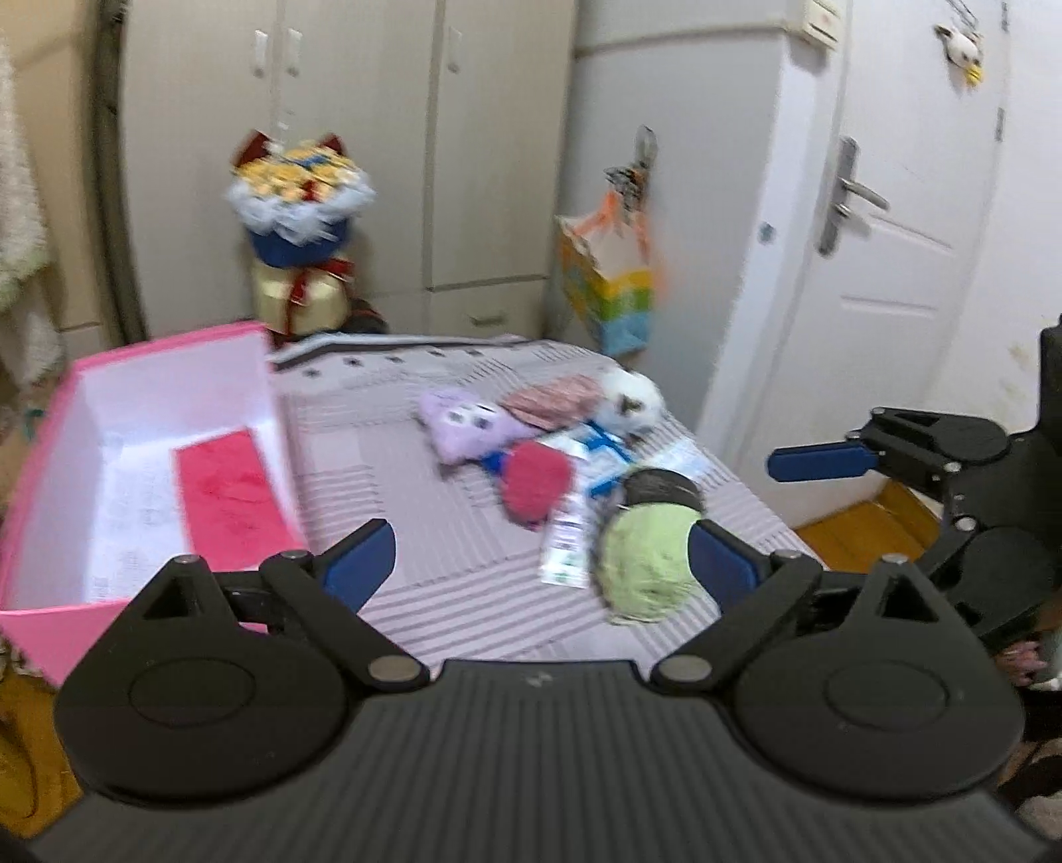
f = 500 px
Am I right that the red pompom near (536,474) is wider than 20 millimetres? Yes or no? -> yes
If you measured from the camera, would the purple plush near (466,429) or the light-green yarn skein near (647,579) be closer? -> light-green yarn skein
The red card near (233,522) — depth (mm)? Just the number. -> 335
